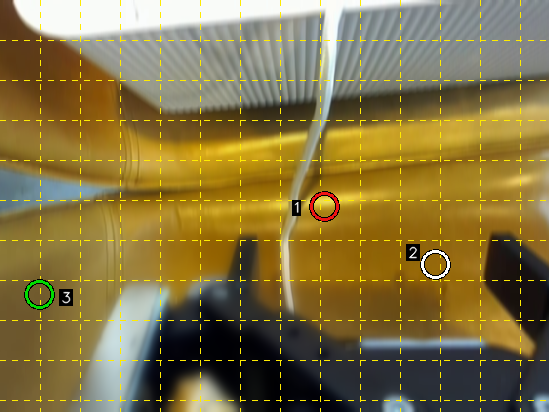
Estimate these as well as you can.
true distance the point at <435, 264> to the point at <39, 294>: 30 cm
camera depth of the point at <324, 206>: 36 cm
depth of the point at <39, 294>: 28 cm
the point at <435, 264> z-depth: 36 cm
